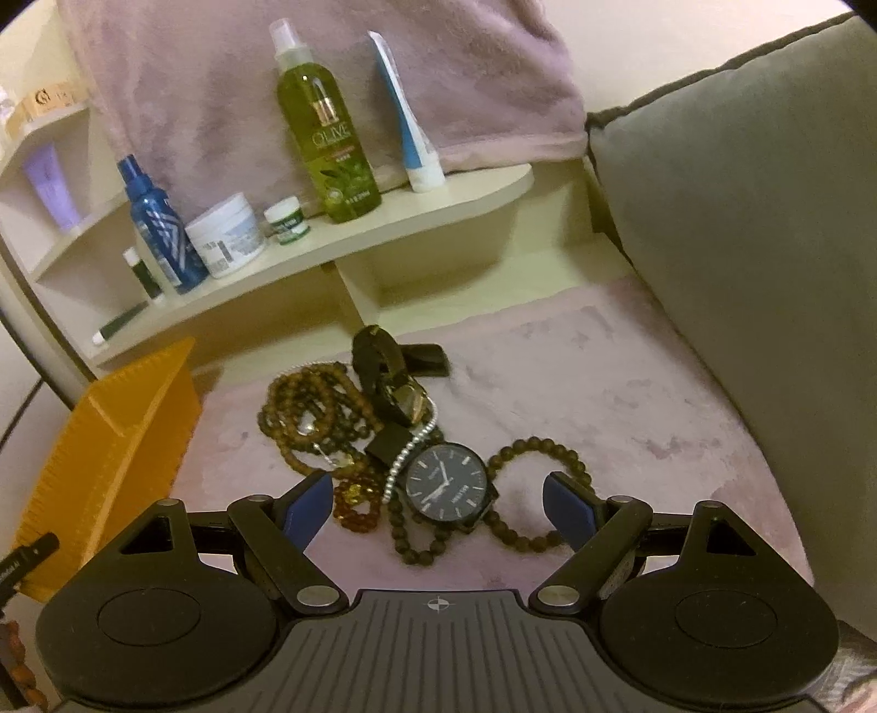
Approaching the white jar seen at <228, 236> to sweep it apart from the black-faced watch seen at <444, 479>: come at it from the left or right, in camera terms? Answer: Right
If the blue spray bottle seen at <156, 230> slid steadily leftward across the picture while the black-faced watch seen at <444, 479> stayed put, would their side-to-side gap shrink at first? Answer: No
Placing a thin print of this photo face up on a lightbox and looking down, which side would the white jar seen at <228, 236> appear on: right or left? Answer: Left
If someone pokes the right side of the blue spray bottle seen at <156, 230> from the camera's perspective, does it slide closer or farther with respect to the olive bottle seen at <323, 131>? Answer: Farther
